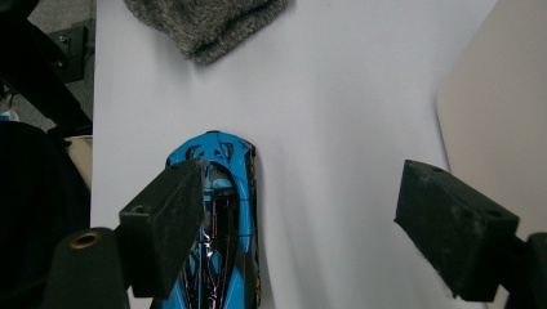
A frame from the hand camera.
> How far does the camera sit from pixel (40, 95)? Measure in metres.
0.440 m
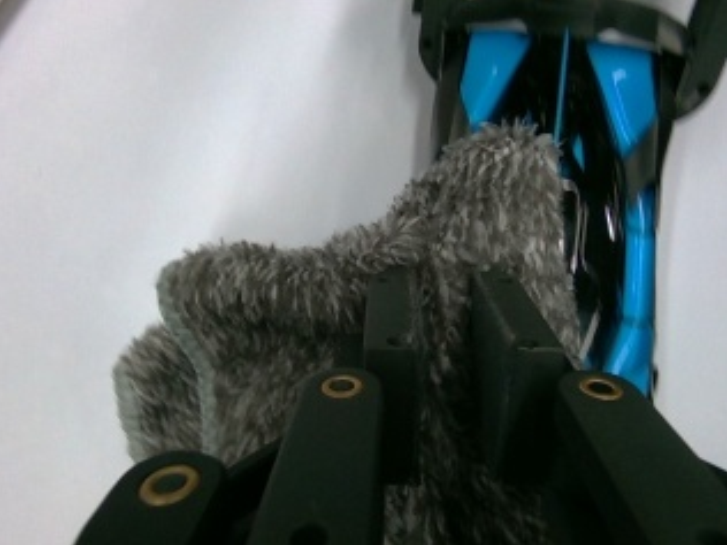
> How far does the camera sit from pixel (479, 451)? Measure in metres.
0.082 m
